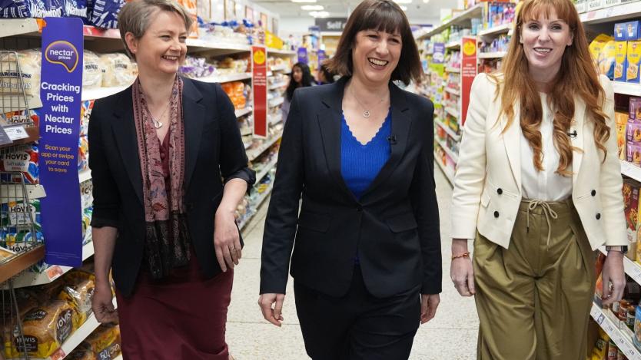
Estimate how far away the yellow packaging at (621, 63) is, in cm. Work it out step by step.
Endpoints: (621, 41), (619, 80)
True size ≈ 17.8 cm
Size in pixels = √((621 - 619)² + (80 - 41)²) = 39 px
Focal length ≈ 560 px
Depth = focal length · true size / size in pixels = 560 · 17.8 / 39 = 255.6 cm
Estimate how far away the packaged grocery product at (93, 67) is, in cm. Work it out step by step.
Endpoints: (89, 51), (88, 88)
True size ≈ 18.3 cm
Size in pixels = √((89 - 88)² + (88 - 51)²) = 37 px
Depth = focal length · true size / size in pixels = 560 · 18.3 / 37 = 277.0 cm
